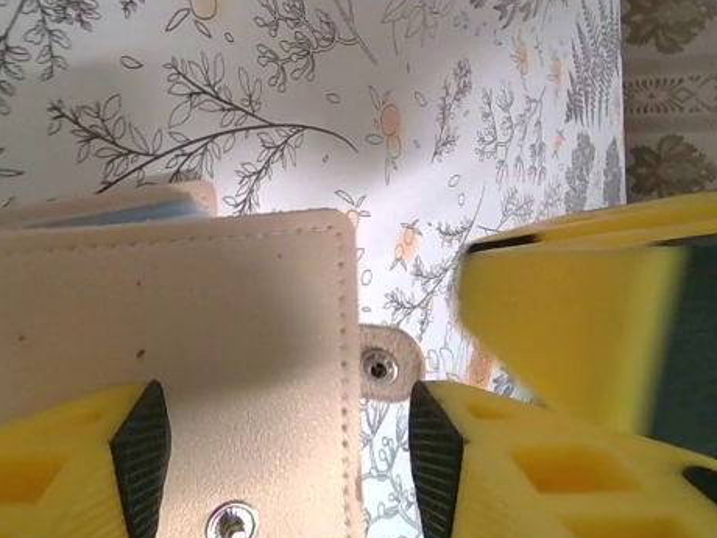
> Range to the tan card holder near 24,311 (centimeters)?
9.8 centimeters
> Is the target, the small metal snap near 231,529, left or right of where the fingers are?
Left
> According to the camera on the gripper, do we move up or down to point at the tan card holder?
Up
> Which direction, up or down in its own view, must the hand go to point right at the small metal snap near 231,529?
Down
